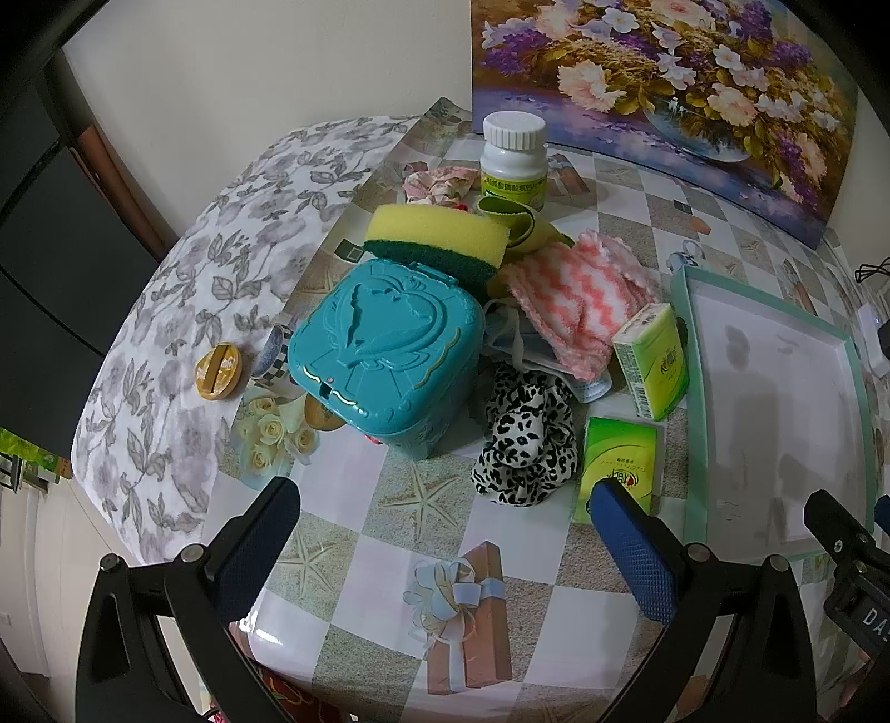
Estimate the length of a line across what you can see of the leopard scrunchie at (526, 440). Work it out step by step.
True size ≈ 7.7 cm
Edge pixels: (516, 507), (545, 372)
Apparent size = √((545 - 516)² + (507 - 372)²) = 138 px
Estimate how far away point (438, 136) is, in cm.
36.9
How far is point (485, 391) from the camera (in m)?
0.208
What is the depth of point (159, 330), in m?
0.291
